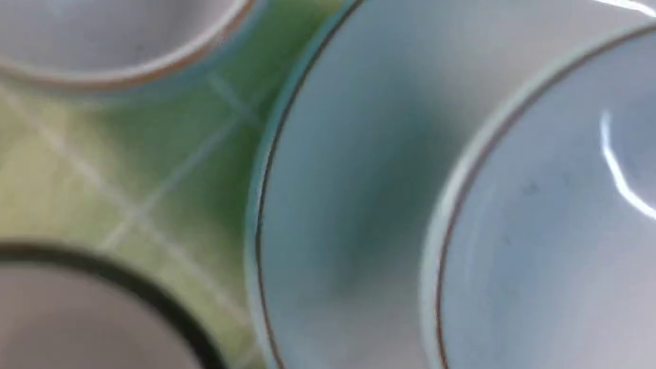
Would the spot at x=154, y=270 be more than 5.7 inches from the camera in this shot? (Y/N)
Y
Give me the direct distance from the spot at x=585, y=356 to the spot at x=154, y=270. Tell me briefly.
The Euclidean distance from the spot at x=585, y=356 to the spot at x=154, y=270 measures 4.3 inches.
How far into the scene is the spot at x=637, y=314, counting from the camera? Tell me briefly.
The spot at x=637, y=314 has a depth from the camera of 8.5 inches.
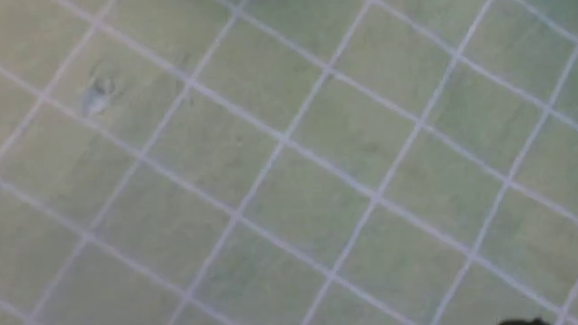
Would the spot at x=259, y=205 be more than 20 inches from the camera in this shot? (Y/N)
N
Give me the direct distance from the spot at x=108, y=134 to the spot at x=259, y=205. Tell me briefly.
The Euclidean distance from the spot at x=108, y=134 to the spot at x=259, y=205 measures 2.8 inches.
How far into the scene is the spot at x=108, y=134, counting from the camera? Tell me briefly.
The spot at x=108, y=134 has a depth from the camera of 13.3 inches.
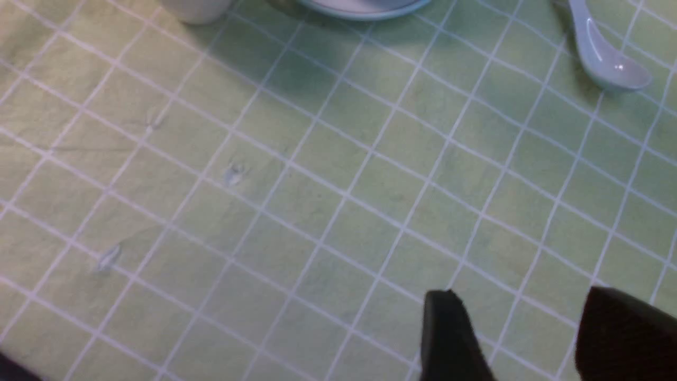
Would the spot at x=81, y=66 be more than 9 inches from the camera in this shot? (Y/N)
Y
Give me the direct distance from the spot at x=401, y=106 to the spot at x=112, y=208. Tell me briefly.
The Euclidean distance from the spot at x=401, y=106 to the spot at x=112, y=208 measures 8.7 inches.
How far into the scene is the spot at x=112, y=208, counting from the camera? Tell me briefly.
The spot at x=112, y=208 has a depth from the camera of 12.8 inches.
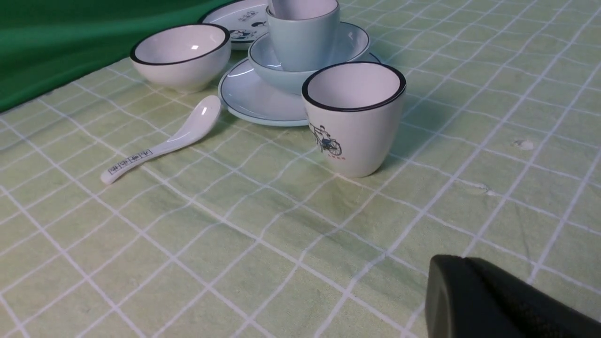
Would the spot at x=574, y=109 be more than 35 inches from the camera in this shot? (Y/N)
N
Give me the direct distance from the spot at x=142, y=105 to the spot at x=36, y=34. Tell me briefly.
The Euclidean distance from the spot at x=142, y=105 to the spot at x=36, y=34 measures 7.0 inches.
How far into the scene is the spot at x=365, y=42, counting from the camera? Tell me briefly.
The spot at x=365, y=42 has a depth from the camera of 17.3 inches.
